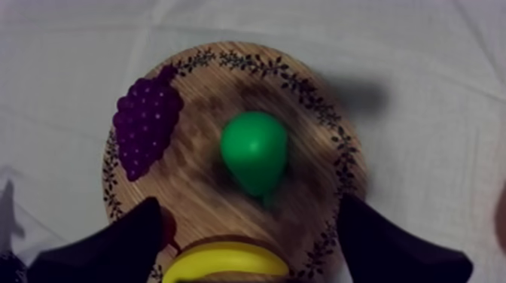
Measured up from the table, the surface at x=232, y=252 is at 3.6 centimeters.
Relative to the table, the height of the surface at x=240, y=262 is 3.6 centimeters.
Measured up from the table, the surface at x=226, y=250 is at 3.6 centimeters.
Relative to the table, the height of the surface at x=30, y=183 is 0.0 centimeters.
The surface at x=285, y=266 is 1.9 centimeters above the table.
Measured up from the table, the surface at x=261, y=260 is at 3.1 centimeters.
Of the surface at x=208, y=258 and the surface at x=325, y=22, the surface at x=325, y=22 is lower.
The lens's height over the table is 29.2 centimeters.
